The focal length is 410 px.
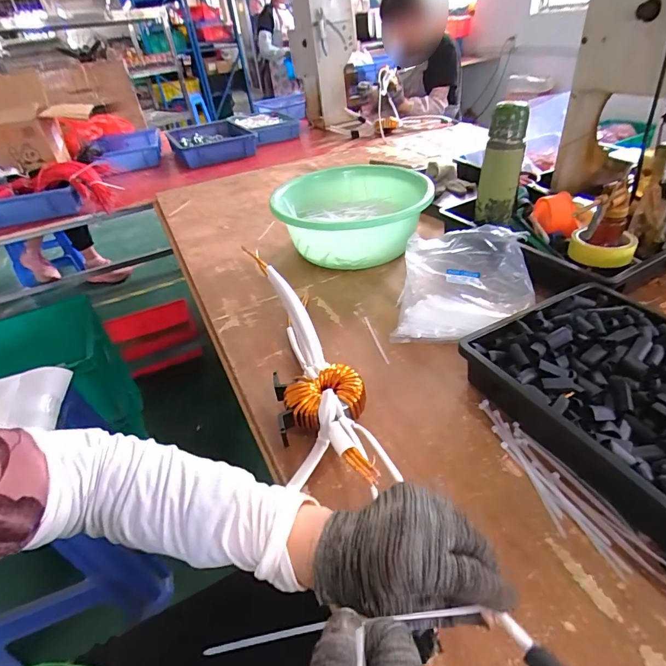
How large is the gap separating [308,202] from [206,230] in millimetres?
282

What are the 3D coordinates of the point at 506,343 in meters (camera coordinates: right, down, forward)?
(0.213, 0.013, 0.491)

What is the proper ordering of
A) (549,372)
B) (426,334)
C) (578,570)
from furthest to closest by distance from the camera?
(426,334) → (549,372) → (578,570)

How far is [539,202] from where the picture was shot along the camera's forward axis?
783mm

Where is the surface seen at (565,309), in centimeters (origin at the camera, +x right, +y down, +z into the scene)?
(30.4, -3.1, 51.9)

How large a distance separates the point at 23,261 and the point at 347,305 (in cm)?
224.9

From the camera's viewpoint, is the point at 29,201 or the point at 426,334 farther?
the point at 29,201

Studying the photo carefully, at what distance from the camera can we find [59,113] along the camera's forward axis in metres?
1.496

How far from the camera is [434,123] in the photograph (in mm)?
1580

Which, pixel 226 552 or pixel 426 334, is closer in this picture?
pixel 226 552

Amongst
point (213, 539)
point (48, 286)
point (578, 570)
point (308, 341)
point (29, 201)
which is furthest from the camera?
point (48, 286)

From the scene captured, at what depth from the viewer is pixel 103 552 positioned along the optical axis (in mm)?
889

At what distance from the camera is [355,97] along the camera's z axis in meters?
1.845

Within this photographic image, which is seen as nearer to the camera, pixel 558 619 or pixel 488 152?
pixel 558 619

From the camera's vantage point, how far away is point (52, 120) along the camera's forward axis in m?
1.539

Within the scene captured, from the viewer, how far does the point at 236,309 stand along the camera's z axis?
712mm

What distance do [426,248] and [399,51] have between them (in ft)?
6.431

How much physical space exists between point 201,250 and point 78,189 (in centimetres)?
55.1

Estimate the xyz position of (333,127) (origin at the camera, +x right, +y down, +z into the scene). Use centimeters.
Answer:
(0.6, -87.7, 172.2)

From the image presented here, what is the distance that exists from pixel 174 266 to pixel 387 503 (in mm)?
2263

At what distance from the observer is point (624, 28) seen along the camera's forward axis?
0.669 meters

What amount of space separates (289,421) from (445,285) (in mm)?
327

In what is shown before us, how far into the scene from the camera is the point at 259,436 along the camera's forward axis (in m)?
0.504
